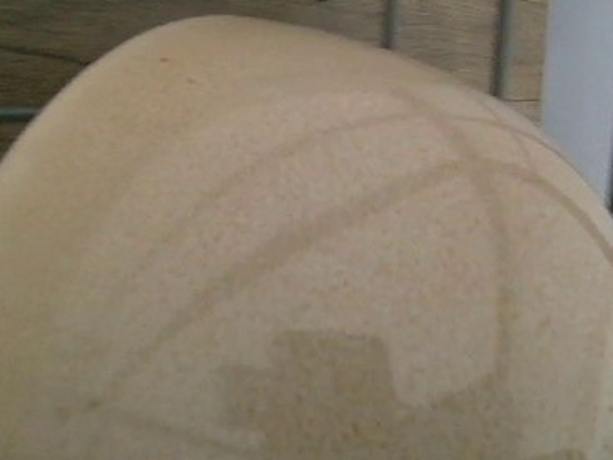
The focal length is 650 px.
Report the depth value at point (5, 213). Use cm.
6.6 centimetres.
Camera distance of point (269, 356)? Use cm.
6.0 centimetres.
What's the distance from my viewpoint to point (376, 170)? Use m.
0.070 metres.
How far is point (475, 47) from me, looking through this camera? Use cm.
22.2 centimetres.
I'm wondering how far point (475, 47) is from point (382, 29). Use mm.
50 millimetres.
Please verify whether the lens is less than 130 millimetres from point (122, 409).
Yes.
